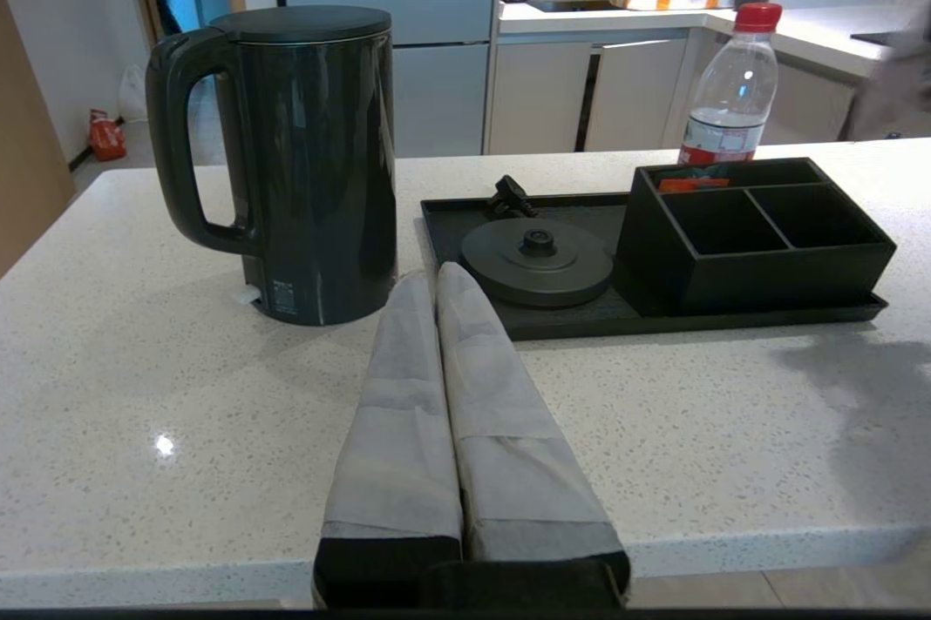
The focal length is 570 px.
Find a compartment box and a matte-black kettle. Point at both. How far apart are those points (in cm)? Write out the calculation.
Compartment box: at (755, 235), depth ≈ 48.1 cm
Matte-black kettle: at (310, 165), depth ≈ 40.2 cm
Difference across the image ≈ 37.1 cm
Depth difference = 48.1 − 40.2 = 7.9 cm
Total distance = √(difference across the image² + depth difference²) = √(37.1² + 7.9²) = 37.9 cm
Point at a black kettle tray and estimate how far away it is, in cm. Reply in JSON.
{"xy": [450, 219], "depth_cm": 63.1}
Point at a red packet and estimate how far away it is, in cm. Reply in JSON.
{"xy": [694, 184], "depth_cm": 49.7}
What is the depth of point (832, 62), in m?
1.321
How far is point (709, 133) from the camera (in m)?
0.518
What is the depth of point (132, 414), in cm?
40.1
